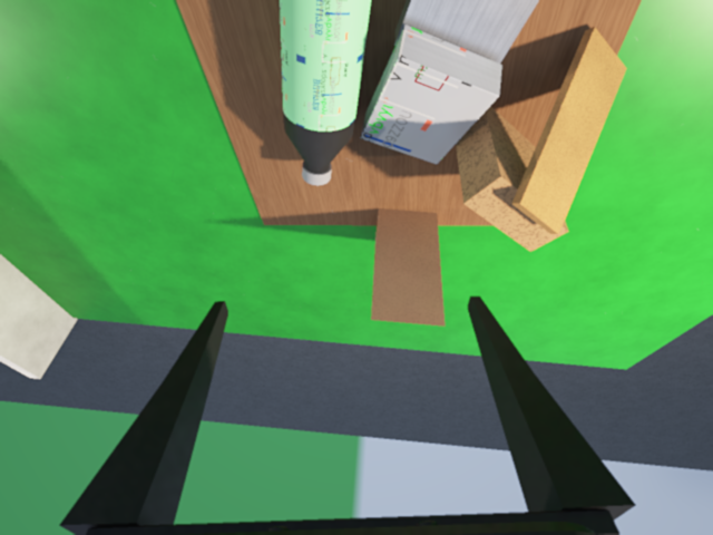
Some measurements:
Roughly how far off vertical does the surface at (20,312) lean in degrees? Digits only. 0
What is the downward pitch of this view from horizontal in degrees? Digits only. 38
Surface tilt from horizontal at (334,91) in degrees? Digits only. 26
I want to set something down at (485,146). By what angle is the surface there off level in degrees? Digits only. 90
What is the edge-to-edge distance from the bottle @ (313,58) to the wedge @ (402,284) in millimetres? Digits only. 87
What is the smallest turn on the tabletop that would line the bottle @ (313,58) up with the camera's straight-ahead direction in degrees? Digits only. 4
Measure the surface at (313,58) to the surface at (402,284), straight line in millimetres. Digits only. 224
